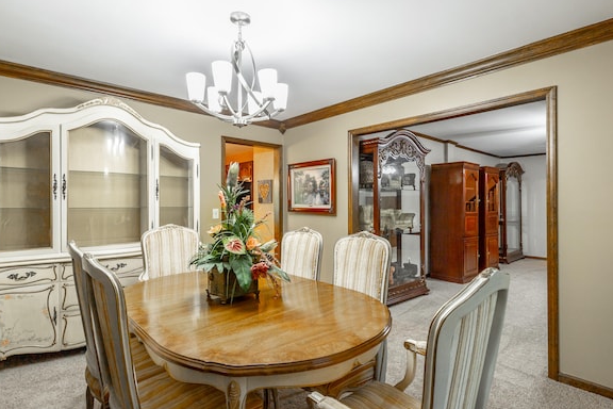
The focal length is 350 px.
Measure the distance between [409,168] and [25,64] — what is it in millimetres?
4161

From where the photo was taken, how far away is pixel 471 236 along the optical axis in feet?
17.8

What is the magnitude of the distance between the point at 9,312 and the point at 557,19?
167 inches

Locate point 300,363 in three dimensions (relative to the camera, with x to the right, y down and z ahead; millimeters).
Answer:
(-19, 530, 1153)

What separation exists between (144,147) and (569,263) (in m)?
3.56

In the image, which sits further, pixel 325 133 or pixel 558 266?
pixel 325 133

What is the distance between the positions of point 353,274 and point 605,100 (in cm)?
196

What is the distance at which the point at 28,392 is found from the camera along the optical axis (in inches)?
90.4

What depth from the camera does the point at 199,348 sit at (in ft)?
4.08

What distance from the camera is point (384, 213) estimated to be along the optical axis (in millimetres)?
4282

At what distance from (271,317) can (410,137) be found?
3.63 metres

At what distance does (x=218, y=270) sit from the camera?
66.5 inches

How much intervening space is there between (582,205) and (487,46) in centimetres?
127

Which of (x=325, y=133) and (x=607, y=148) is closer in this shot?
(x=607, y=148)

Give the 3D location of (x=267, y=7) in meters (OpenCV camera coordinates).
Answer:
(-0.22, -1.13, 2.00)

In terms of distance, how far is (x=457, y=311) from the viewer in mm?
787

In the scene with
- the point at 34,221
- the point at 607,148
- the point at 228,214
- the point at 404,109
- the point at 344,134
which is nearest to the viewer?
the point at 228,214

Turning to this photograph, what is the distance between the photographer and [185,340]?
1.32 meters

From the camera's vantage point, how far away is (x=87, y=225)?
10.0 feet

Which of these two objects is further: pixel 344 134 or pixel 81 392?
pixel 344 134

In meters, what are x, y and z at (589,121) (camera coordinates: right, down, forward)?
(1.86, -0.54, 2.25)

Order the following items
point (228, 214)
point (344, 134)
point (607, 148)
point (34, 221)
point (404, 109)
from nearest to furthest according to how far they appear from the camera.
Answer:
point (228, 214) → point (607, 148) → point (34, 221) → point (404, 109) → point (344, 134)

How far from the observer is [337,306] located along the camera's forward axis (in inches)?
68.5
